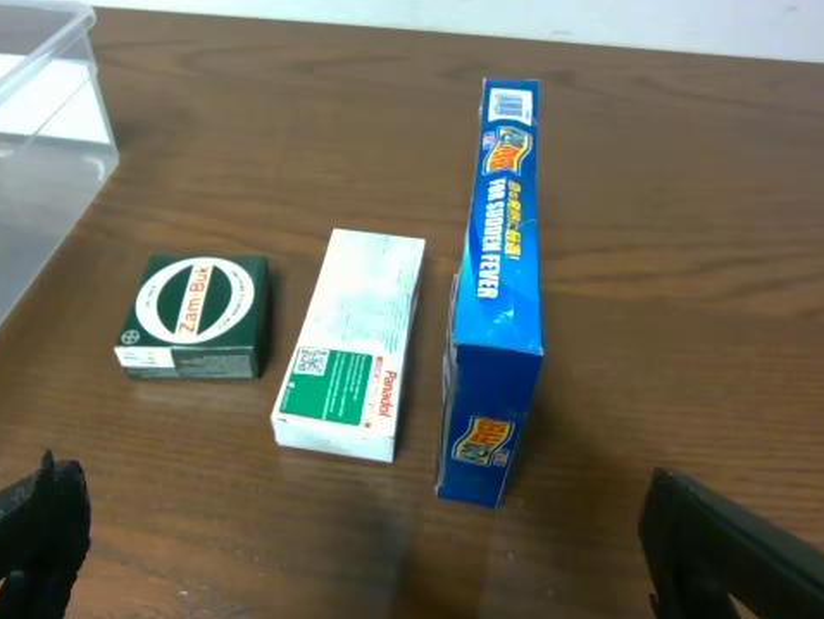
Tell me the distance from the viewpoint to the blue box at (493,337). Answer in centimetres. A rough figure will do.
It's 15 cm away.
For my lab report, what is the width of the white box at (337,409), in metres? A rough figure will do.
0.05 m or so.
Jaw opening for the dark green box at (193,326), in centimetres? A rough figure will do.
roughly 6 cm
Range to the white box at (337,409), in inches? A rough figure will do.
9 in.
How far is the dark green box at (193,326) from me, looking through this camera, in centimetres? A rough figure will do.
26 cm or so.
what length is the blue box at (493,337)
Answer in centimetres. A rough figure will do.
About 19 cm, I think.
